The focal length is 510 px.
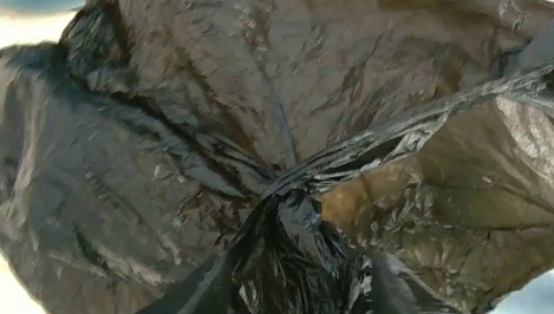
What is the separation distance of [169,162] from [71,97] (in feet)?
0.20

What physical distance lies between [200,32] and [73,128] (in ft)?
0.20

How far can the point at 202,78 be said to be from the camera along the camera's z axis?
0.634 ft

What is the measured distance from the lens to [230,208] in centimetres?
17.4

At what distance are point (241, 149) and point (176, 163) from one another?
0.02 m

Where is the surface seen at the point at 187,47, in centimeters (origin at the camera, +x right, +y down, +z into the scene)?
(-3.4, -4.1, 19.8)

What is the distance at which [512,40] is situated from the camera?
0.578 feet

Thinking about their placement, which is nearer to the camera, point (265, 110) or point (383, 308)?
point (383, 308)

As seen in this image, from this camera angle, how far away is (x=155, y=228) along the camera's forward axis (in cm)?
17.9

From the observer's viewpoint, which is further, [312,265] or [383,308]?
[312,265]

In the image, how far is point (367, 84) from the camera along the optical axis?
18.5 centimetres

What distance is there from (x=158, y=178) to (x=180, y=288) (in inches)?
2.90

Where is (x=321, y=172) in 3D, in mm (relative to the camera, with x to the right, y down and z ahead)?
(15, 5, 168)

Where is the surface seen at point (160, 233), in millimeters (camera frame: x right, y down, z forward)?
(-41, 27, 179)

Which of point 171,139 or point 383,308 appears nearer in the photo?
point 383,308

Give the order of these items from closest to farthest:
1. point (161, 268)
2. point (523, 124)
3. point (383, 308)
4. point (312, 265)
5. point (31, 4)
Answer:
1. point (383, 308)
2. point (312, 265)
3. point (161, 268)
4. point (523, 124)
5. point (31, 4)

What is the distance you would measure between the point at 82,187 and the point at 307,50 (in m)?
0.10

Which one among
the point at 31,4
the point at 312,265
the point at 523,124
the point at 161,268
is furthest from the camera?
the point at 31,4

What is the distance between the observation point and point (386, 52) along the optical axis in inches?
7.37

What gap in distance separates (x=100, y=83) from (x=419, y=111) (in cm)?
12.7

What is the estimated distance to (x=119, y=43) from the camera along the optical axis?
0.702 ft

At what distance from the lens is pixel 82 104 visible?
0.21 metres

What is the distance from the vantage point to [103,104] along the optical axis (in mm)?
203
